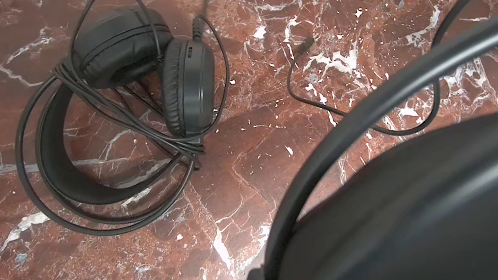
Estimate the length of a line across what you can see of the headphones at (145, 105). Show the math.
True size: about 15.7 cm
Opposite edges: (64, 58), (202, 139)
Size in the image = sqrt((202 - 64)^2 + (139 - 58)^2) = 160 px
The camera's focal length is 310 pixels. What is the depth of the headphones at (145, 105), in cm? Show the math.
Distance = focal length * true size / size in the image = 310 * 15.7 / 160 = 30.4 cm
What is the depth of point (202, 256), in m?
0.369
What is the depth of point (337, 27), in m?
0.462
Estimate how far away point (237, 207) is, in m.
0.387
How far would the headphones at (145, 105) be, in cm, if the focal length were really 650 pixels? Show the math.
Distance = focal length * true size / size in the image = 650 * 15.7 / 160 = 63.8 cm
